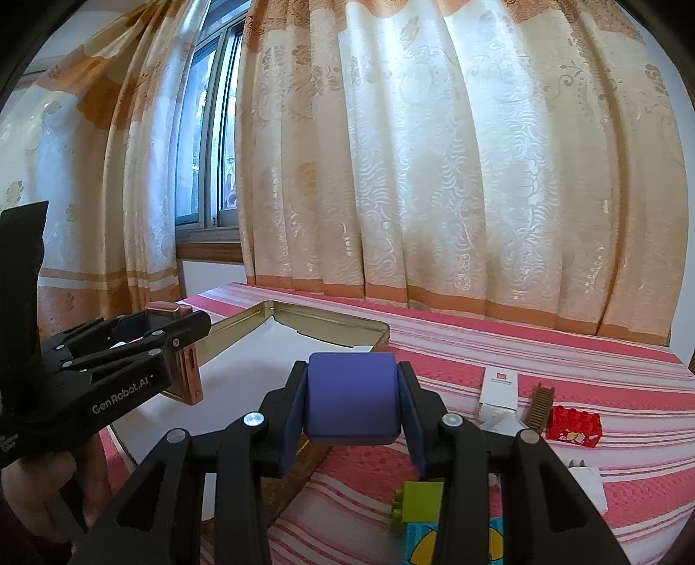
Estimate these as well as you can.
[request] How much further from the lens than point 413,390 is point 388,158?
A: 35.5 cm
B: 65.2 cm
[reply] A
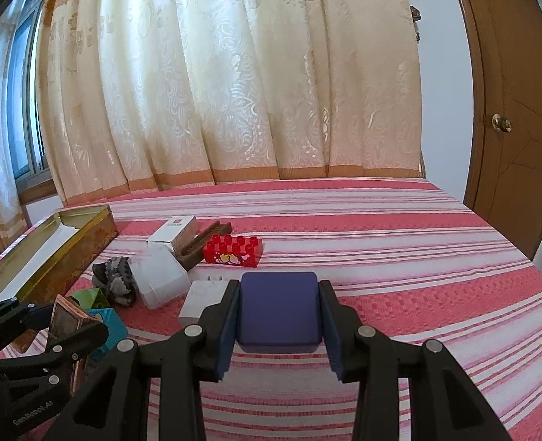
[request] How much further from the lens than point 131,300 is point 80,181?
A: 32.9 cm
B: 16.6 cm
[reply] A
